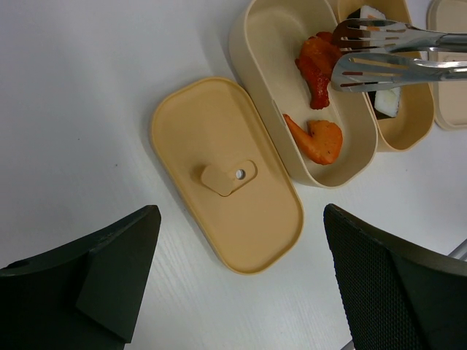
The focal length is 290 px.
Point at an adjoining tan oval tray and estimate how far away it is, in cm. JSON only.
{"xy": [213, 145], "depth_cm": 26.0}
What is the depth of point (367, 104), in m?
0.288
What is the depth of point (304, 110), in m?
0.302
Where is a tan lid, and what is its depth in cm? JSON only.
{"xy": [446, 14], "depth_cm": 39.3}
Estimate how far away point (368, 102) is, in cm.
28.8
